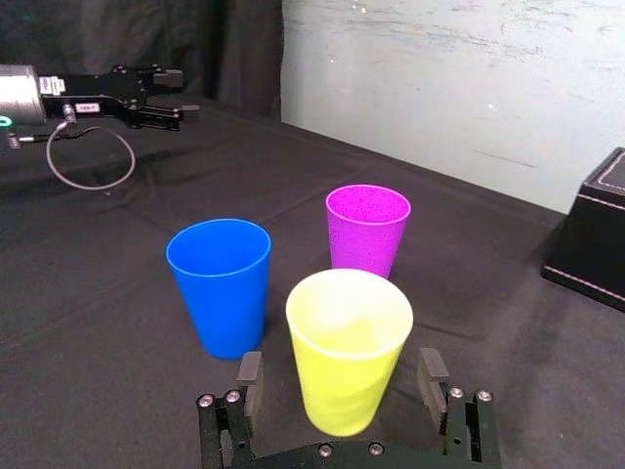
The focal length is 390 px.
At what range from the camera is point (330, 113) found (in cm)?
97.6

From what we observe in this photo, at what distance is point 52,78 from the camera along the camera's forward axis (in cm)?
38.5

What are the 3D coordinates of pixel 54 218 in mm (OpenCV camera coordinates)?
(-287, -24, 417)

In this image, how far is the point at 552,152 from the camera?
0.657 m

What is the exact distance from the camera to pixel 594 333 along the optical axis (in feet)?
0.970

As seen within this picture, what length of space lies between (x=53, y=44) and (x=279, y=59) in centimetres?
44.1

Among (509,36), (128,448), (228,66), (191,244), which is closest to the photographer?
(128,448)

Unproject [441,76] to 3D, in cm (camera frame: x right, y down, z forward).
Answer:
(24.4, -31.8, 74.2)

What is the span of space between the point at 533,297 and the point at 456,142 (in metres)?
0.516

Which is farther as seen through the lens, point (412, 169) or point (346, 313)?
point (412, 169)

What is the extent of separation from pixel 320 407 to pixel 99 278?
0.240m

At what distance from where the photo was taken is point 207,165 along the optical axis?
1.800 feet

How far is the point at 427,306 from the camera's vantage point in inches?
12.49

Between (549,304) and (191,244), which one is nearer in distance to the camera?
(191,244)

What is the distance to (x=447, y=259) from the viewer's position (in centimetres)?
37.2

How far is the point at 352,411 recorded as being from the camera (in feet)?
0.665

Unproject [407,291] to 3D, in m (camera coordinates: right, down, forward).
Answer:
(0.079, 0.044, 0.332)

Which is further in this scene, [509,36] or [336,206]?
[509,36]

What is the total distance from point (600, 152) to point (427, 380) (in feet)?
2.091

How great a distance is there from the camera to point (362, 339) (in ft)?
0.761

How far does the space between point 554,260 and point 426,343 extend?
152 mm

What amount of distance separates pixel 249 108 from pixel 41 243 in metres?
0.684

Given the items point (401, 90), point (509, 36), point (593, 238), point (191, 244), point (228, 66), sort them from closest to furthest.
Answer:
point (191, 244) → point (593, 238) → point (509, 36) → point (401, 90) → point (228, 66)
